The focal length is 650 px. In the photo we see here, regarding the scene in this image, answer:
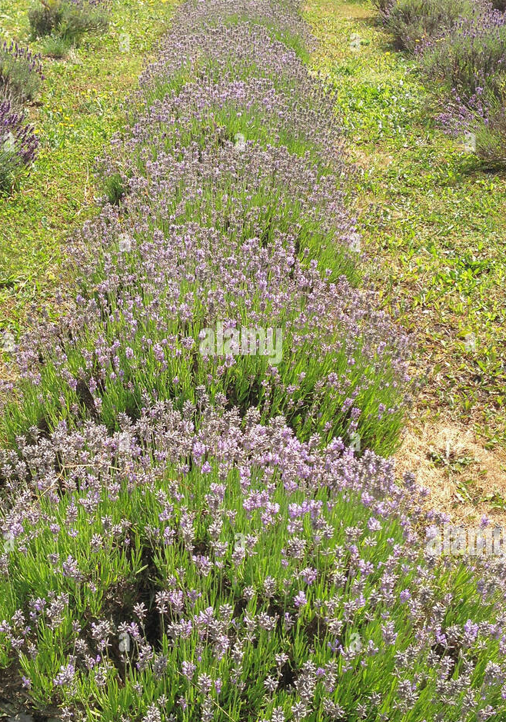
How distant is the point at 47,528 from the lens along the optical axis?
7.37ft

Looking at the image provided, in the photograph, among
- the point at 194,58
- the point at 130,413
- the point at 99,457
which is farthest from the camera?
the point at 194,58

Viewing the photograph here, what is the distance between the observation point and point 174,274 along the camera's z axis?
3.56 m

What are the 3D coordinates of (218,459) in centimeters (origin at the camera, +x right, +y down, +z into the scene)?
(-14, 39, 257)

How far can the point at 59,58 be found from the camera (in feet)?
31.4

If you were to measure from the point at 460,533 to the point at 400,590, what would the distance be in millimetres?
668

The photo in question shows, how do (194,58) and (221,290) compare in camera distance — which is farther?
(194,58)

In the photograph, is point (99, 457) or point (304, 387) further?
point (304, 387)

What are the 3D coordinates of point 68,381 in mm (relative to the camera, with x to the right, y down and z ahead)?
(-884, 100, 3097)

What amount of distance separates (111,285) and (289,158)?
2.12m

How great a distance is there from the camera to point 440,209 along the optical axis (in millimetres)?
6044

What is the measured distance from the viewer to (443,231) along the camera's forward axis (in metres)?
5.70

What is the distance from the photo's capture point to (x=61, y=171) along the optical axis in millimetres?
6312

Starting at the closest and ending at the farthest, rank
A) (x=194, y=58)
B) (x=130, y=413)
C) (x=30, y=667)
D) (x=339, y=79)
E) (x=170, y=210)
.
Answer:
(x=30, y=667), (x=130, y=413), (x=170, y=210), (x=194, y=58), (x=339, y=79)

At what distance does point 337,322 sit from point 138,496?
173cm

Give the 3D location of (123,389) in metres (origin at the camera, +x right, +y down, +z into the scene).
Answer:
(-0.63, 0.14, 3.15)

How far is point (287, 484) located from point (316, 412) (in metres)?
0.92

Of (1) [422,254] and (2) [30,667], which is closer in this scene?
(2) [30,667]

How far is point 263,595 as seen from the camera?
84.1 inches

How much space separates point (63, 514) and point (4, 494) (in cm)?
82

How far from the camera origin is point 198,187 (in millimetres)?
4521

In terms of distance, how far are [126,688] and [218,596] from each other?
0.47 m

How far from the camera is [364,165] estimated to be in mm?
6880
